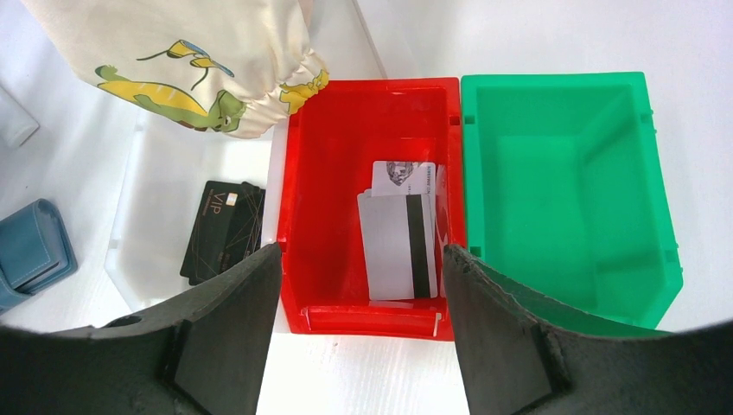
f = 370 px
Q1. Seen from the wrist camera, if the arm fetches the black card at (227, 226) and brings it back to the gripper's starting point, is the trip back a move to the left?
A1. no

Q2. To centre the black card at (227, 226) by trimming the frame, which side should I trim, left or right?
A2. right

